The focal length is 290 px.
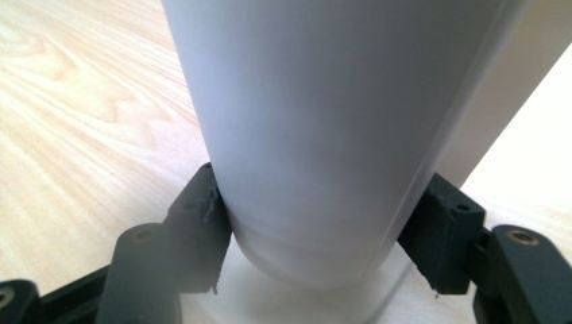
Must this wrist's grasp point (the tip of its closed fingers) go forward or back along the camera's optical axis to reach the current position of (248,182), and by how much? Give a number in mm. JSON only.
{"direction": "back", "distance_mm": 50}

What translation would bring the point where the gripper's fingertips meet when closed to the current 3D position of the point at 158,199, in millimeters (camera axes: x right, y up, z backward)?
(-76, -11, -42)

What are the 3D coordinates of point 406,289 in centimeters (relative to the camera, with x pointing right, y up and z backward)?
(5.1, -5.3, -12.2)

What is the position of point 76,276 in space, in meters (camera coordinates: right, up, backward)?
(-0.093, -0.050, -0.129)

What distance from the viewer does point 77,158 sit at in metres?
0.17

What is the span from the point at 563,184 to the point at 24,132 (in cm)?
32.3

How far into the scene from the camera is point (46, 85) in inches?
8.83

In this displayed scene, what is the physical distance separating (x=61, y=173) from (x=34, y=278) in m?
0.06

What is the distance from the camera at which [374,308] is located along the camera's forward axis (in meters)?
0.11

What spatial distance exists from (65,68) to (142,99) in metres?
0.09

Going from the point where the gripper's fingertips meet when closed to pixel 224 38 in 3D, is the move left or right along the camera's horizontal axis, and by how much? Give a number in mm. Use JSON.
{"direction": "left", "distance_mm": 17}

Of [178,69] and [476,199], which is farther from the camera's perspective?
[178,69]

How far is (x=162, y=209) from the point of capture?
0.15 metres

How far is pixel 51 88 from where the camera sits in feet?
0.73

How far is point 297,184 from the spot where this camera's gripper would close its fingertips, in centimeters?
5.7

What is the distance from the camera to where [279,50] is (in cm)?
3.9

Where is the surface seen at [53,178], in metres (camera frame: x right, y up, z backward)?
(-0.131, -0.009, -0.165)

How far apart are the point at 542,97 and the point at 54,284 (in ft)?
1.00

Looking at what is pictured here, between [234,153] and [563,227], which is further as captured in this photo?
[563,227]

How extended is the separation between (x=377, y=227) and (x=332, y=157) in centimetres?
2.7

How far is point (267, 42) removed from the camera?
39 mm

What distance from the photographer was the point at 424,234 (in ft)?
0.25

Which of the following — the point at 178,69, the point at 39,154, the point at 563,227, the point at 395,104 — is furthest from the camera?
the point at 178,69

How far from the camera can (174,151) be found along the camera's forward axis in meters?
0.18

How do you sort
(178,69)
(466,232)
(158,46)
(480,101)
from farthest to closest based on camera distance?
1. (158,46)
2. (178,69)
3. (480,101)
4. (466,232)

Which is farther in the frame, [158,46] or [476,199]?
[158,46]

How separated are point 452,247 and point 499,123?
0.202 ft
